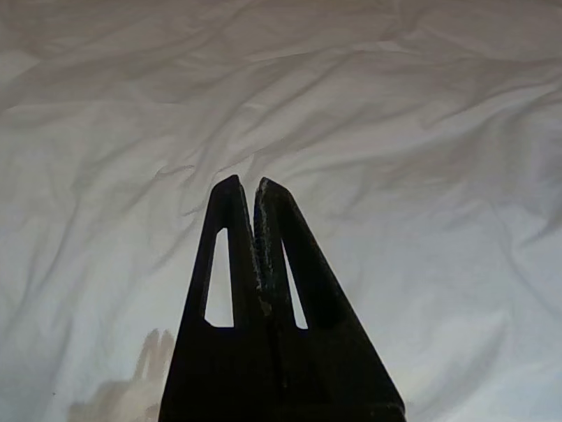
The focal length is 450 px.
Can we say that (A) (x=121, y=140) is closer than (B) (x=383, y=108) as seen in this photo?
Yes

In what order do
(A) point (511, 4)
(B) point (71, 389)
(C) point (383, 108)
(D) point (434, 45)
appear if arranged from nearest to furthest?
(B) point (71, 389), (C) point (383, 108), (D) point (434, 45), (A) point (511, 4)

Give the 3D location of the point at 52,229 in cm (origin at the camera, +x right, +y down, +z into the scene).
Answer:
(-20.8, 1.7, 38.8)

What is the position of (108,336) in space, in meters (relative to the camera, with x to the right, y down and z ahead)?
(-0.147, 0.107, 0.368)

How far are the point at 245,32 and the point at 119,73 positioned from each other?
9.22 inches

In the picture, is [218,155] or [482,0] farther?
[482,0]

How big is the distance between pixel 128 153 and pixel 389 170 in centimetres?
25.4

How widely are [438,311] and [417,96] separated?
0.264m

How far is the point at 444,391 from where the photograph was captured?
1.278 feet

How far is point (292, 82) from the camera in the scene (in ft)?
1.775

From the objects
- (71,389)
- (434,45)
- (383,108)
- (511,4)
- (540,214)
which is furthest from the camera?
(511,4)

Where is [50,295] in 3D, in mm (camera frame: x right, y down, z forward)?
(-201, 74, 372)

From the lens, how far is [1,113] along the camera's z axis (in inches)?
17.88

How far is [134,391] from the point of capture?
37.4 centimetres

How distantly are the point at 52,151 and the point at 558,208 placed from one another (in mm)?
477

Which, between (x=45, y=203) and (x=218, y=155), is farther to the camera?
(x=218, y=155)

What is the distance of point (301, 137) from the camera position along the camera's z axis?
477mm

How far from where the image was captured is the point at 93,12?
2.255 feet

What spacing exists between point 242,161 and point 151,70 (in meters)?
0.195

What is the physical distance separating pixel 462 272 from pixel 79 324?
0.325 meters

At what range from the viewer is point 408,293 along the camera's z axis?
1.279 ft

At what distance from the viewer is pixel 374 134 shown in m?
0.488

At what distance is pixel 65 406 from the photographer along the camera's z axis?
383mm
